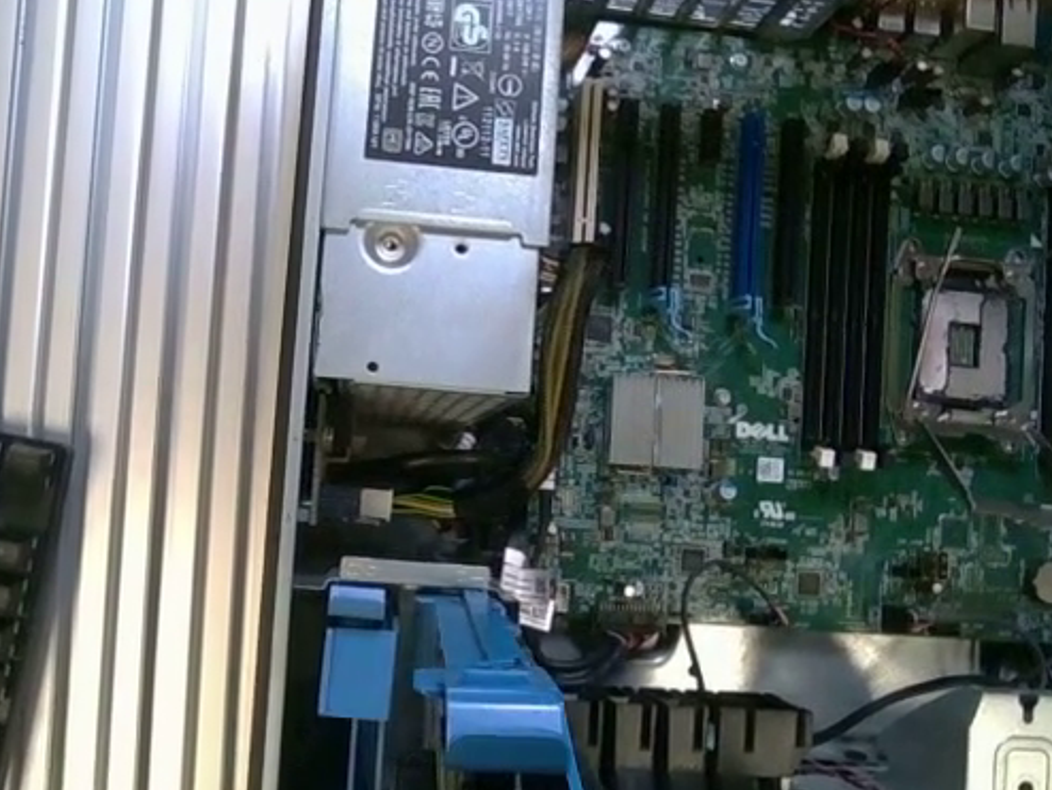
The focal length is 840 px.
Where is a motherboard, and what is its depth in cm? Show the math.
Pixel: (812, 318)
Edge pixels: (823, 630), (845, 32)
Span in pixels = √((845 − 823)² + (630 − 32)²) = 598 px
Real span ≈ 28.9 cm
Depth = focal length × real span / span in pixels = 840 × 28.9 / 598 = 40.6 cm
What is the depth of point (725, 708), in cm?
31.4
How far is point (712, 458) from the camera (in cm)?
39.1
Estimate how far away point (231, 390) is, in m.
0.399
